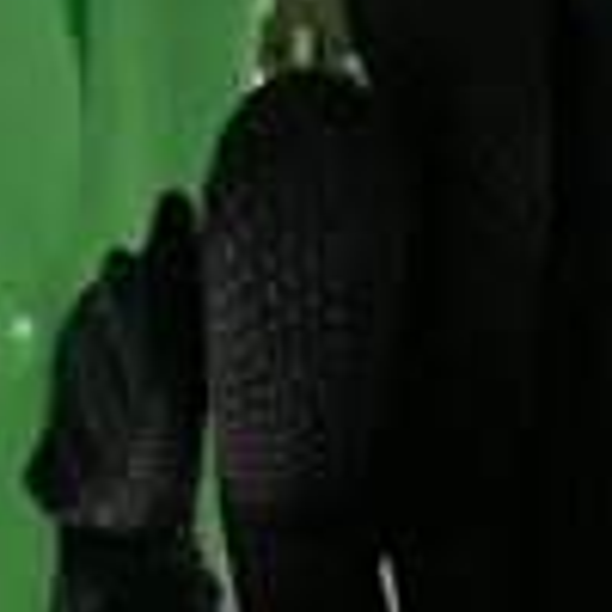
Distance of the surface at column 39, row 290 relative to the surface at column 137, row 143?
approx. 23cm

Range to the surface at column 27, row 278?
approx. 129cm

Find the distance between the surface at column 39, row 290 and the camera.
approx. 130cm

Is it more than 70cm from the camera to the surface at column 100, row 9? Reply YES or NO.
YES

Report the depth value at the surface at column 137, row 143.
approx. 131cm

